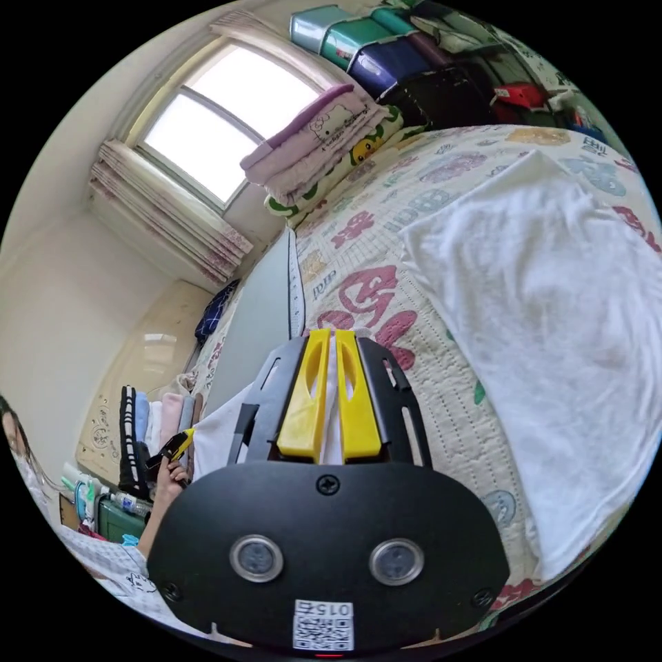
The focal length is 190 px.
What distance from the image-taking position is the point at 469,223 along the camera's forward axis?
0.144 meters

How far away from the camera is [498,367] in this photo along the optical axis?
0.365 feet

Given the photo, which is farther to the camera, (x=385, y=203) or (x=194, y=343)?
(x=194, y=343)

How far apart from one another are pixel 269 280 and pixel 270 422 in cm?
75.9

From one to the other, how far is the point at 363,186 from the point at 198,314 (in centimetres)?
183.3

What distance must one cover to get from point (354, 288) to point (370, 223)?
0.206 meters

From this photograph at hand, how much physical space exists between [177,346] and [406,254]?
1837 mm

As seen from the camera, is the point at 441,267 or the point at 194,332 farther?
the point at 194,332

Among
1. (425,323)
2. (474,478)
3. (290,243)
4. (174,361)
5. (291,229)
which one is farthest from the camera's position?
(174,361)

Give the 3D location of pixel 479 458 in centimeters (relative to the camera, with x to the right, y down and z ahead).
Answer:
(11.1, 9.2, 10.3)

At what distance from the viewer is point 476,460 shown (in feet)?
0.343

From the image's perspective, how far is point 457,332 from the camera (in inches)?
5.89

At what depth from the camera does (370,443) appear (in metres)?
0.061

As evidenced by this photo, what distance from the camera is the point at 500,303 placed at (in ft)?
0.385

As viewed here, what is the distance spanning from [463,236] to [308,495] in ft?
0.704

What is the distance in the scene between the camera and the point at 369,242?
0.367 meters

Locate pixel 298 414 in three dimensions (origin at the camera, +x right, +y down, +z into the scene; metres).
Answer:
(-0.013, 0.030, 0.071)

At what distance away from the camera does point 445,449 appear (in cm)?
12.6

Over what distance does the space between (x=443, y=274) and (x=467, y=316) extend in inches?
1.85

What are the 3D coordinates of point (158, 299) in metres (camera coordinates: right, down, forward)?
(-1.714, -0.357, 1.464)

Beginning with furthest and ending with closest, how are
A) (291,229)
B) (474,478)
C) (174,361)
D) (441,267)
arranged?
(174,361), (291,229), (441,267), (474,478)

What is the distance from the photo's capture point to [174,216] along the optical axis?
1.204 metres

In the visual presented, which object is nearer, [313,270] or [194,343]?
[313,270]
